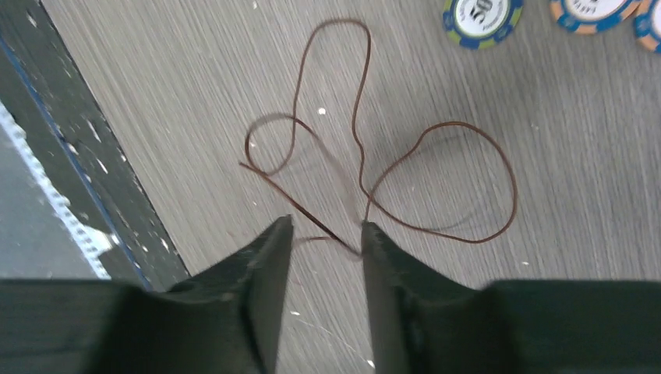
camera to the spot at 136,47 distance pls
About 10 inches
camera to the spot at 332,65 distance pls
About 9 inches
camera to the spot at 90,213 distance pls
About 13 inches
camera to the spot at 359,284 distance pls
About 11 inches
camera to the spot at 426,196 distance pls
About 9 inches
camera to the spot at 360,32 distance pls
About 8 inches
